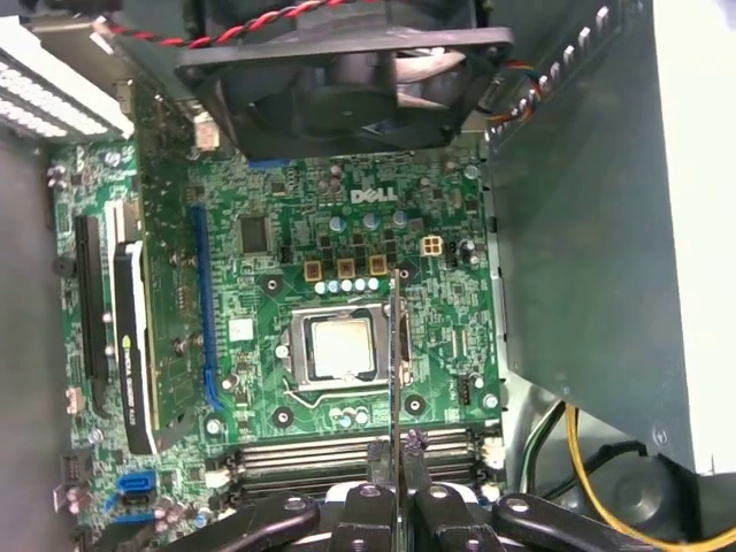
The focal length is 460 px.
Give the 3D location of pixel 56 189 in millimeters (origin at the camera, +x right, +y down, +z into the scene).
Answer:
(-174, -52, 254)

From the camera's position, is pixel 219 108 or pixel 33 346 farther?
pixel 33 346

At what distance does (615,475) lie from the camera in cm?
27.2

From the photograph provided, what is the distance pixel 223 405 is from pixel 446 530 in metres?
0.191

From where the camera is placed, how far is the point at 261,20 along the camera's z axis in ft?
0.366

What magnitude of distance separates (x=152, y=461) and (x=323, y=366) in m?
0.110

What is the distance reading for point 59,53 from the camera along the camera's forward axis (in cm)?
16.4

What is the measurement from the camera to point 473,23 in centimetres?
12.1

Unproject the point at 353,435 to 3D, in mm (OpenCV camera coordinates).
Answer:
(-7, 86, 256)

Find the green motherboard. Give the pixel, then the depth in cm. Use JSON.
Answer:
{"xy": [263, 229], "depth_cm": 25.6}

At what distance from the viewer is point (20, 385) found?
0.221m

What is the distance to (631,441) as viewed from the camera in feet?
0.890

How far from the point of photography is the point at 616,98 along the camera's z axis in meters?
0.141

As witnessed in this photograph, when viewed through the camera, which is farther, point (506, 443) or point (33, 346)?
point (506, 443)

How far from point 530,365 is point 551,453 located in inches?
2.87

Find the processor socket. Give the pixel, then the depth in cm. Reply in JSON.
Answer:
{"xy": [335, 347], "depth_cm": 25.2}

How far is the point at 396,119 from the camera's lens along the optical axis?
0.184 meters

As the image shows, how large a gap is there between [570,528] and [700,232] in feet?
0.275

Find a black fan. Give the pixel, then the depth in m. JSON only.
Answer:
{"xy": [344, 82], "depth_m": 0.146}

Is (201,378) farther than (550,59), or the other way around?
(201,378)
